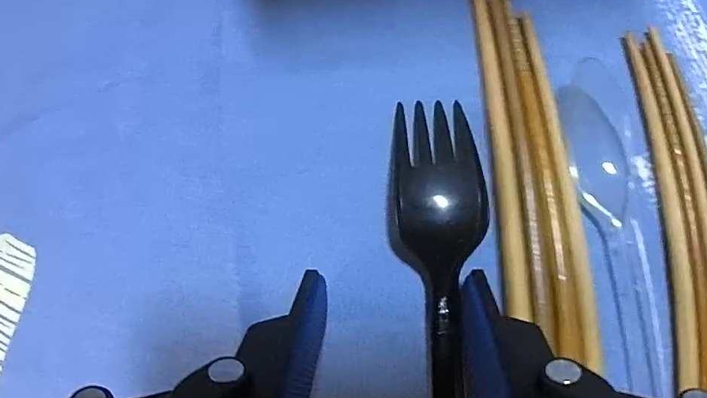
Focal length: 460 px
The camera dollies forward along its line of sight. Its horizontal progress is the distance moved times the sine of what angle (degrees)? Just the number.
15

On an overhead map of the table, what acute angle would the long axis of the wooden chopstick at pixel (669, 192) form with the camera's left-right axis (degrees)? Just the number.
87

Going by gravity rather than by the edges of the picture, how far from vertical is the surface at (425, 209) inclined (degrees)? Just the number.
86

